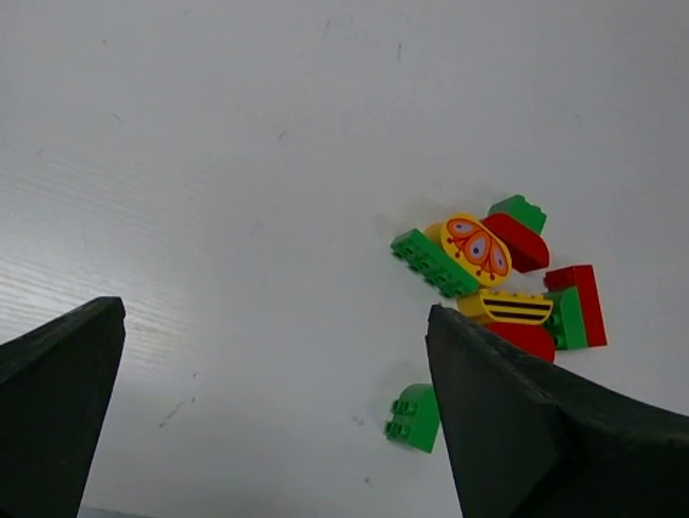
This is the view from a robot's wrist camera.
Sliding the lone brick seen at (415,417) straight sideways in the image until it meets the red brick seen at (589,294), which direction would it travel: right or left? right
Suppose the gripper grabbed at its current spot and missed the green brick seen at (429,259); from the camera's view, was the green brick seen at (429,259) to the left or right of the miss? right
A crop window starts centred on the image; to move it farther from the red brick seen at (589,294), should it slide left or right? left
If paint floods the photo upward from the bottom, does the red brick seen at (589,294) stay clear of it longer than the lone brick seen at (415,417)? yes
